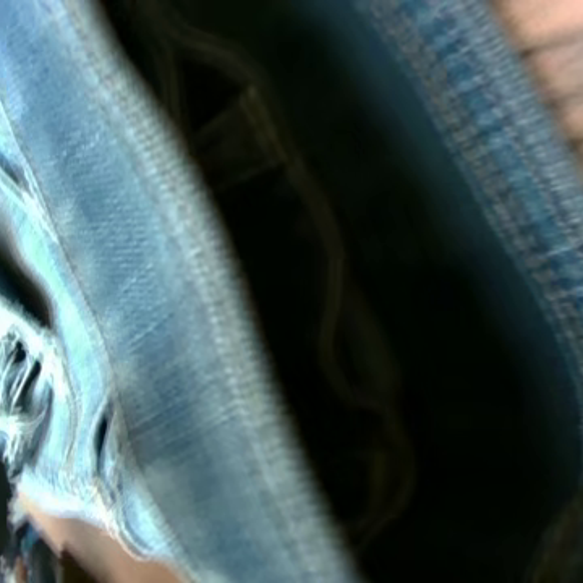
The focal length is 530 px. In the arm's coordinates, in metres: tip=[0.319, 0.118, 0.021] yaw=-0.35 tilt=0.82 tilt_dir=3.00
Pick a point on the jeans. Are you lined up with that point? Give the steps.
Jeans: at (259, 276)
Going straight down, the gripper lands at: (233, 482)
Gap right in the image: about -0.012 m (as if seen from straight overhead; perspective puts the point's pixel right of the landing spot)
Gap up in the image: about 0.031 m
Image right, in the arm's axes = (cos(yaw), sin(yaw)) = (cos(-0.35), sin(-0.35)) = (0.939, -0.343)
Image up, in the arm's axes = (-sin(yaw), cos(yaw)) = (0.343, 0.939)
Move = gap right * image right + gap up * image up = -0.012 * (0.939, -0.343) + 0.031 * (0.343, 0.939) = (-0.001, 0.033) m
Goal = tip + move = (0.319, 0.118) + (-0.001, 0.033) = (0.318, 0.151) m
Length of the move = sqrt((-0.001)^2 + 0.033^2) = 0.033 m
Lined up (within 0.02 m)? 0.033 >= 0.02, so no
